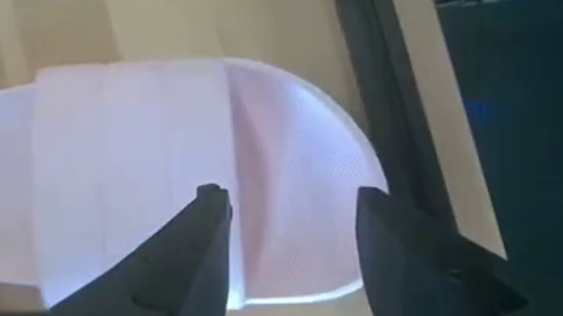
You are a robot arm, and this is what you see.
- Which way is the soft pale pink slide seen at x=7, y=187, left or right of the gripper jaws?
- Left
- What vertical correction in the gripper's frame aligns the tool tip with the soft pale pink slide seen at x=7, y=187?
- Down: 45 millimetres
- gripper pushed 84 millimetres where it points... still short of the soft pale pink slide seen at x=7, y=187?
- Yes
